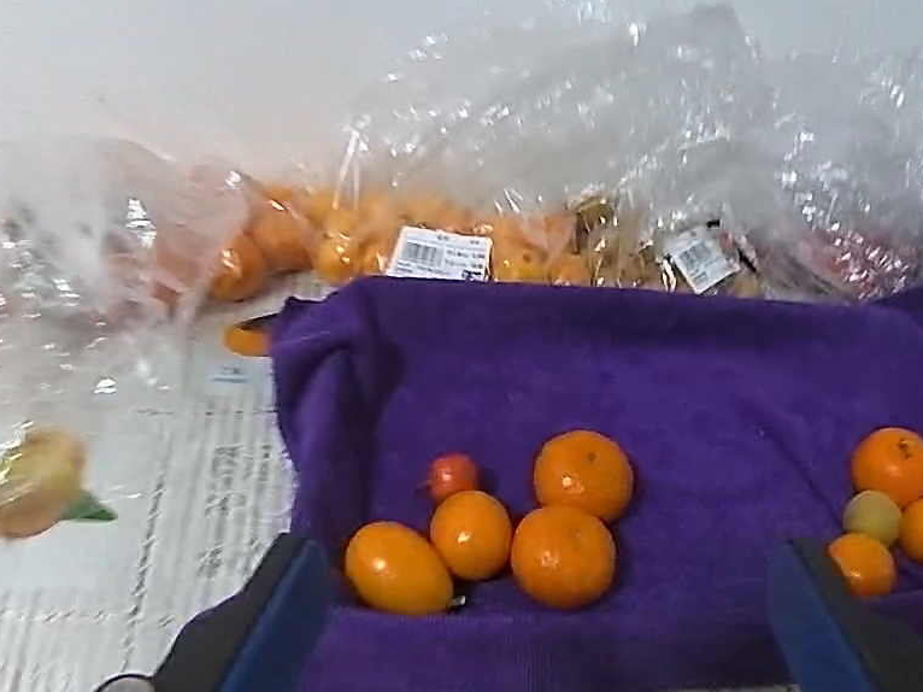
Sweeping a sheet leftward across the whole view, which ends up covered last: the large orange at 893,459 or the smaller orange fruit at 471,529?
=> the smaller orange fruit
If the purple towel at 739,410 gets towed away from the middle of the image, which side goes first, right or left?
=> right
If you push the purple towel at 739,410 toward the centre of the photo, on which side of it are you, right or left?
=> right
